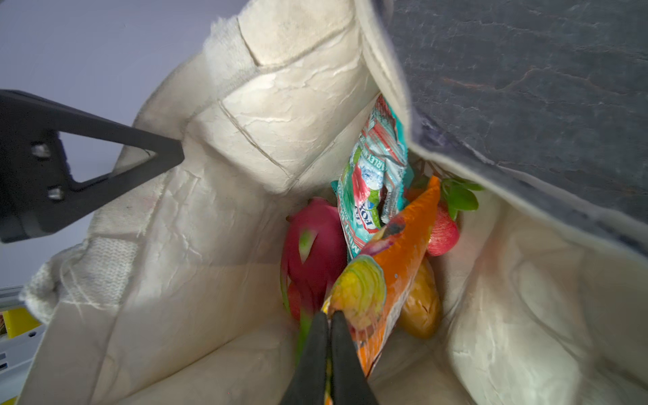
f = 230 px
(1) depth of the teal mint packet @ (x=372, y=183)
Roughly is fine. Reply in plain English.
Solution: Seen from the camera, the teal mint packet @ (x=372, y=183) lies at a depth of 18 cm.
(2) Say whether the surface at (x=476, y=14) is located less than 20 cm from the camera that shot this. (Y/N)
Solution: N
(3) camera distance: the brown fruit @ (x=421, y=301) less than the orange fruit-candy packet @ (x=404, y=252)? (Y/N)
Solution: N
(4) Is the magenta dragon fruit @ (x=313, y=242) located more distant from the camera compared to the surface at (x=141, y=320)? (Y/N)
Solution: Y
(5) In this picture, how far from the camera is the surface at (x=282, y=78)? Roughly is fine. Reply in plain English.
Solution: Along the camera's viewing axis, the surface at (x=282, y=78) is 13 cm out.
(6) The surface at (x=367, y=315) and the red apple @ (x=442, y=232): which of them is farther from the lens? Reply in plain English.
Solution: Comparing how far the surface at (x=367, y=315) and the red apple @ (x=442, y=232) are from the camera, the farther is the red apple @ (x=442, y=232).
(7) Where along the depth axis is the surface at (x=531, y=121), counting from the camera? Roughly is fine. Reply in plain English.
Solution: The surface at (x=531, y=121) has a depth from the camera of 29 cm.
(8) What is the distance between the camera and the surface at (x=133, y=132)? Roughly is fine. Reply in plain English.
Solution: The range from the camera to the surface at (x=133, y=132) is 14 cm.
